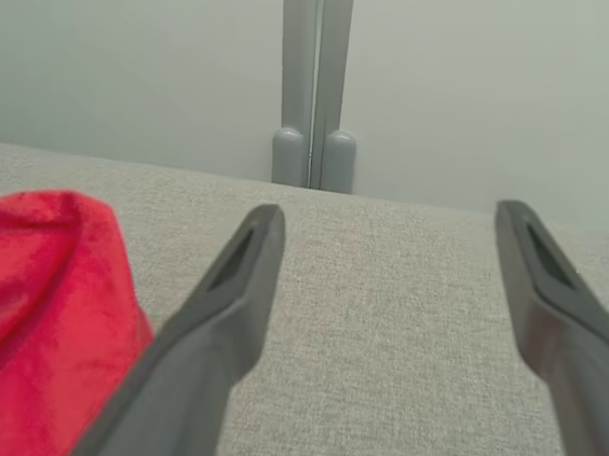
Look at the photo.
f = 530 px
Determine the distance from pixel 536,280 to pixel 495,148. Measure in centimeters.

Around 60.8 cm.

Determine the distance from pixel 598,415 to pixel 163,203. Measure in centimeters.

Around 31.3 cm.

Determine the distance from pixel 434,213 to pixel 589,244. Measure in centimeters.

Around 10.9 cm.

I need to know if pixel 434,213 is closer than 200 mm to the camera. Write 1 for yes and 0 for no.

0

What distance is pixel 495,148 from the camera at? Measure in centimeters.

Roughly 64.4 cm.

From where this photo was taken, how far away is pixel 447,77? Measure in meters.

Looks like 0.595 m.

